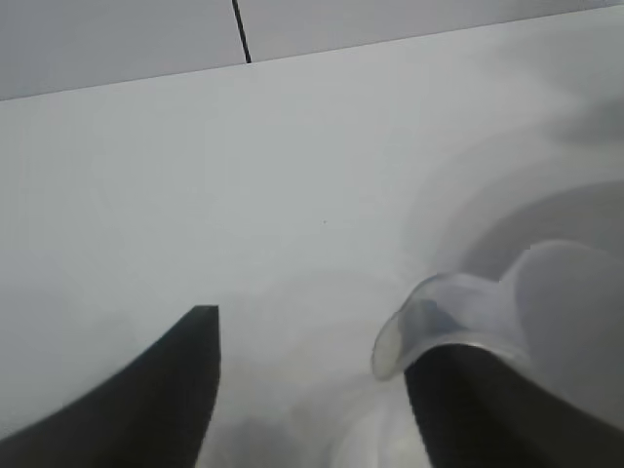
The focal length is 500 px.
Tell me which of the spot at (572, 307) and the spot at (577, 140) sits nearer to the lens. Reply in plain English.
Answer:
The spot at (572, 307), it seems.
How far is the spot at (288, 290) from where the picture was taken? No need to be exact. Reply in plain English.
Answer:
About 24 centimeters from the camera.
The spot at (429, 221) and the spot at (47, 57): which of them is farther from the lens? Reply in plain English.
Answer:
The spot at (47, 57) lies farther out.
Is the spot at (35, 428) less than 3.7 centimeters from the camera?
Answer:
No.
Could you tell me how far apart the spot at (288, 290) and the spot at (35, 428) really are? No need to be exact. Reply in plain English.
Answer:
approx 17 centimeters
Measure the spot at (577, 140) to the spot at (47, 57), straight line. No need to be exact. Reply in plain English.
Answer:
38 centimeters or so.
Roughly how far is the spot at (572, 307) from the spot at (429, 221) in the actual scene? No need to be exact. Reply in plain English.
Answer:
Roughly 8 centimeters.
